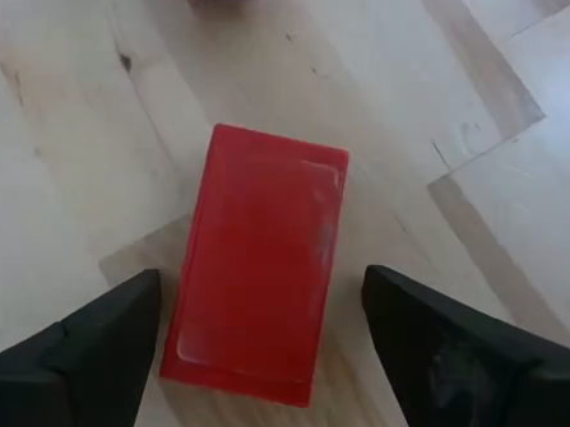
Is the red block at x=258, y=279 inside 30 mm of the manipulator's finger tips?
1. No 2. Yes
2.
